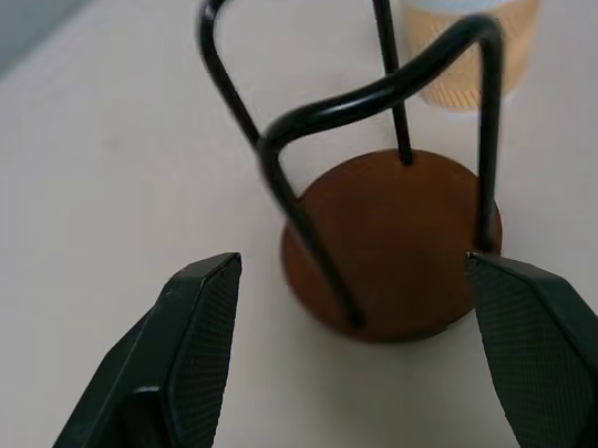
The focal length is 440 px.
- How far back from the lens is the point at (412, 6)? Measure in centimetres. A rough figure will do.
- 21 cm.
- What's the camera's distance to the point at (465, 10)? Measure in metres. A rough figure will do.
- 0.20 m.
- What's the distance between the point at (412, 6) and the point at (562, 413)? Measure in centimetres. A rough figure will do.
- 20 cm.
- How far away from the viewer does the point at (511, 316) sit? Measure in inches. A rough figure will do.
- 3 in.
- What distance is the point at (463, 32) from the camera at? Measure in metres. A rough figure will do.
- 0.10 m.
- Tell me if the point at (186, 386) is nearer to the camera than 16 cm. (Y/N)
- Y.
